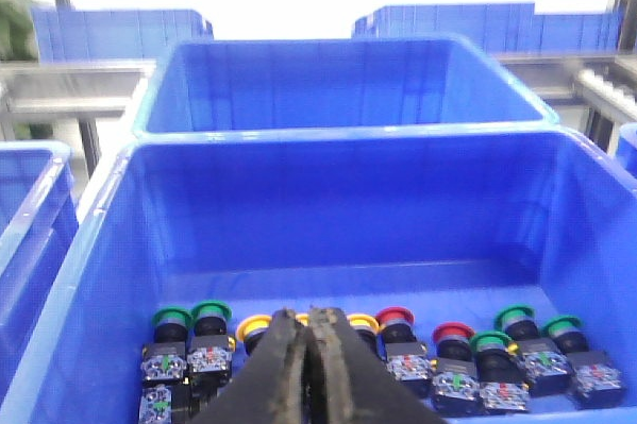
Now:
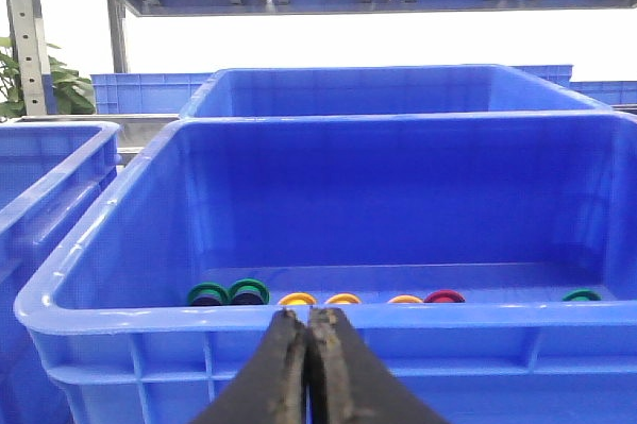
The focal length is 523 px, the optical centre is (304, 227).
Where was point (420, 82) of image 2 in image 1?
[379, 55]
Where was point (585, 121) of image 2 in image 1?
[531, 137]
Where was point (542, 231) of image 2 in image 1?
[487, 232]
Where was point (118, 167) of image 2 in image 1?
[72, 194]
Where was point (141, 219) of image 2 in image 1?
[102, 279]
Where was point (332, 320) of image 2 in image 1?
on the gripper
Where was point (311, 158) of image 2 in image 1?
[268, 175]
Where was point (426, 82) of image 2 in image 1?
[386, 55]
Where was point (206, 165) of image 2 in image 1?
[163, 182]
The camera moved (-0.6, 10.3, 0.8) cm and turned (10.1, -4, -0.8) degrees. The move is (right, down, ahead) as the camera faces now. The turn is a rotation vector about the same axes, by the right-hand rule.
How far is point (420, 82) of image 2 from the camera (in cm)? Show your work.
In image 1: (379, 55)
Lens distortion: small
Corrected for the turn = (379, 55) rotated by (-10.1, 4, 0.8) degrees = (415, 152)
Shift in y = 152 - 82 = 70 px
Pixels from centre = 152 - 227 = -75 px
Depth = (focal length · move down - pixels from centre · move ahead) / shift = (523 · 10.3 - (-75) · 0.8) / 70 = (5386.9 - (-60)) / 70 = 5446.9 / 70 = 77.8 cm
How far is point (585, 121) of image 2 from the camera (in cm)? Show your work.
In image 1: (531, 137)
Lens distortion: small
Corrected for the turn = (531, 137) rotated by (-10.1, 4, 0.8) degrees = (573, 232)
Shift in y = 232 - 121 = 111 px
Pixels from centre = 232 - 227 = 5 px
Depth = (focal length · move down - pixels from centre · move ahead) / shift = (523 · 10.3 - 5 · 0.8) / 111 = (5386.9 - 4) / 111 = 5382.9 / 111 = 48.5 cm
